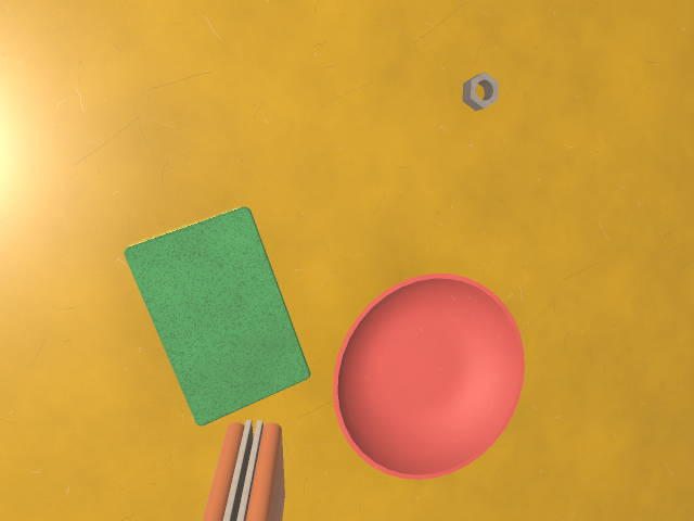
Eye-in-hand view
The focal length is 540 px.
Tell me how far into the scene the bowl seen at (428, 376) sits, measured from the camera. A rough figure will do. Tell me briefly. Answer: 35 centimeters.
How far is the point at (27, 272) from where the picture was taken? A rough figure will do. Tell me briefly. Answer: 28 centimeters, roughly.
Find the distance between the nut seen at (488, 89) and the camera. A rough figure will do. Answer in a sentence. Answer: It's roughly 34 centimeters from the lens.
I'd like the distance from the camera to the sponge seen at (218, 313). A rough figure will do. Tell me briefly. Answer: Roughly 27 centimeters from the viewpoint.
